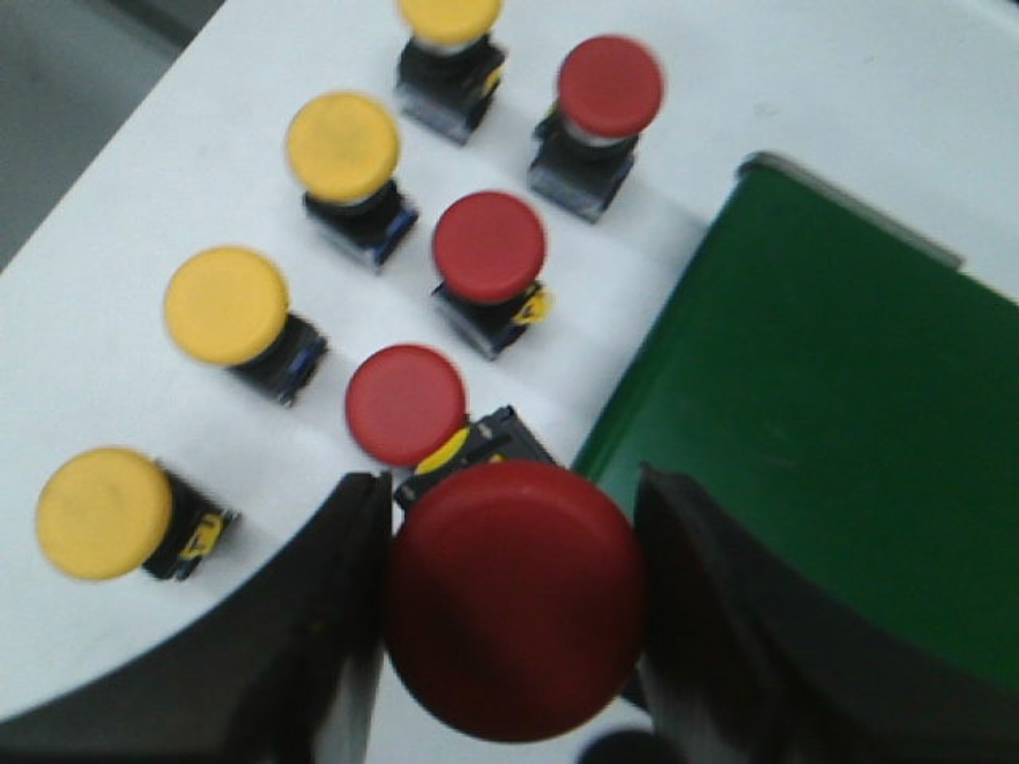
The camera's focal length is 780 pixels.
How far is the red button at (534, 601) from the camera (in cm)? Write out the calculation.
Physical size ≈ 3.6 cm
Endpoints: (386, 601), (644, 601)
Size in pixels = 644 - 386 = 258 px
Depth = focal length · physical size / size in pixels = 780 · 3.6 / 258 = 10.9 cm
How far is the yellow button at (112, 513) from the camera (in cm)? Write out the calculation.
Physical size ≈ 3.8 cm
Endpoints: (37, 513), (171, 513)
Size in pixels = 171 - 37 = 134 px
Depth = focal length · physical size / size in pixels = 780 · 3.8 / 134 = 22.1 cm
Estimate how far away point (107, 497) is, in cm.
23.4
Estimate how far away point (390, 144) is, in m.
0.261
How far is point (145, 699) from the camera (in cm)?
6.4
